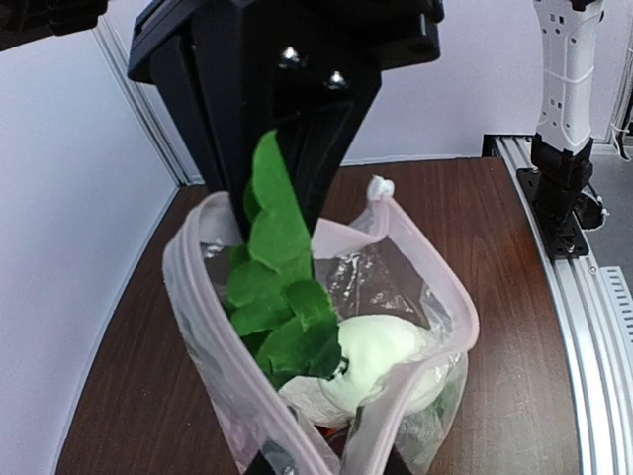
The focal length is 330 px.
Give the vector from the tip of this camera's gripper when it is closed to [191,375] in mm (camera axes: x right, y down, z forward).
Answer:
(-183, 121, 314)

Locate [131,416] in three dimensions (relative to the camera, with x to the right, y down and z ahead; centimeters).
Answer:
(-27.6, 23.9, 37.7)

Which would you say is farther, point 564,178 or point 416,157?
point 416,157

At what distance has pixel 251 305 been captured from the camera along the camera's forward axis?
85 millimetres

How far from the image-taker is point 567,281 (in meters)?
0.366

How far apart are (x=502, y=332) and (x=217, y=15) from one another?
406 mm

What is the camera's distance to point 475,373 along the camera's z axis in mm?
331

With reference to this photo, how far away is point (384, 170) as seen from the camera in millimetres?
597

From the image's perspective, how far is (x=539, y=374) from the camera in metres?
0.306

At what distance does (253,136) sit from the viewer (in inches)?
2.98

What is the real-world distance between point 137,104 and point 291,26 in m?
0.710

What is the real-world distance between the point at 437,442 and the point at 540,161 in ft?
1.198

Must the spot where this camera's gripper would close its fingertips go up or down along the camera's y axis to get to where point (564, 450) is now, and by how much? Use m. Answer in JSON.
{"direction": "down", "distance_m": 0.160}

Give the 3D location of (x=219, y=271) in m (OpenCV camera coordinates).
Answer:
(-0.029, 0.006, 0.087)

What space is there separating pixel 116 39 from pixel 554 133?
77.8cm

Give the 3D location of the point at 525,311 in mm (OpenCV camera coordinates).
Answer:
(251, 80, 360)

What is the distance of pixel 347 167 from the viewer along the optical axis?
24.67 inches

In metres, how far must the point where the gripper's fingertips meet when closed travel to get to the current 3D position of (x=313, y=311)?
0.035

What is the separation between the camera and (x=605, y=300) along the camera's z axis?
330 mm

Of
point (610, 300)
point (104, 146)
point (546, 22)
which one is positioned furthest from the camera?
point (104, 146)

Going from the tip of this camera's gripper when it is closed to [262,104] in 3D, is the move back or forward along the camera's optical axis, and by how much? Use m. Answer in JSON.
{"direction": "back", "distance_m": 0.020}

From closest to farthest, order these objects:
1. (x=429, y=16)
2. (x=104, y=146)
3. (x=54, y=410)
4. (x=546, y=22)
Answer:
1. (x=429, y=16)
2. (x=546, y=22)
3. (x=54, y=410)
4. (x=104, y=146)

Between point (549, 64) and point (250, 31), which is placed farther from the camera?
point (549, 64)

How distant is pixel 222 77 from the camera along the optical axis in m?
0.069

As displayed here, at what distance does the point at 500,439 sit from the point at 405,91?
22.10 inches

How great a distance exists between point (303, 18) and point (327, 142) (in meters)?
0.040

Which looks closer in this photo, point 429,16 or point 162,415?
point 429,16
